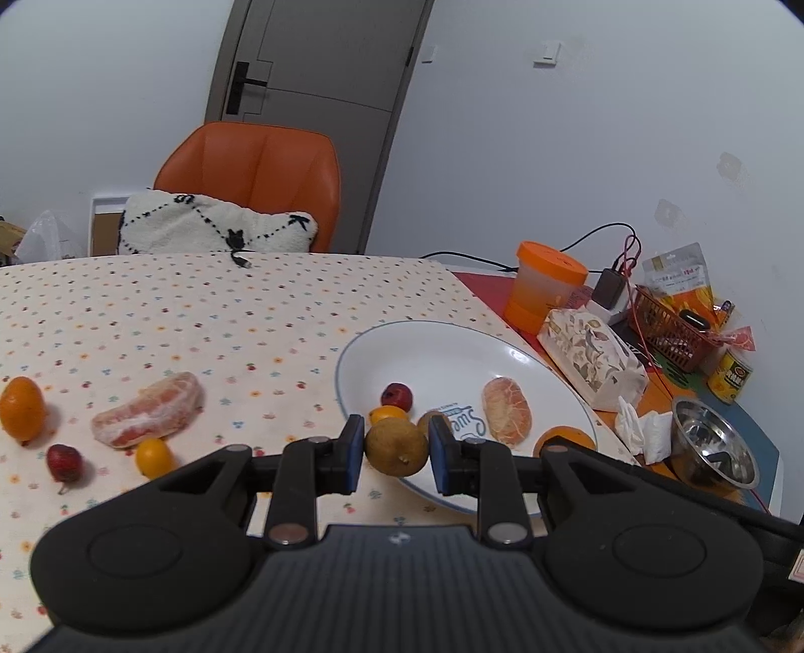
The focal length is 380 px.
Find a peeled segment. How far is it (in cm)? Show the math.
Position in the image: (506, 409)
Endpoints: (486, 418), (528, 405)
Apparent span = √((528 − 486)² + (418 − 405)²) = 44 px
Real span ≈ 3.5 cm
Distance from the camera = focal length × real span / apparent span = 380 × 3.5 / 44 = 30.2 cm
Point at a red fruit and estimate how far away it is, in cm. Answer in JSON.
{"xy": [397, 395], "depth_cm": 26.2}
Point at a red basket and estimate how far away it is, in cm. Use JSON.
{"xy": [666, 332], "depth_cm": 57.5}
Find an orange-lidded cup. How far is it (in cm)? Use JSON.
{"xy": [548, 275], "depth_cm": 43.7}
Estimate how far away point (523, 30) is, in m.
0.89
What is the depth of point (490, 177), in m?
1.13
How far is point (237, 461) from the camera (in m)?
0.09
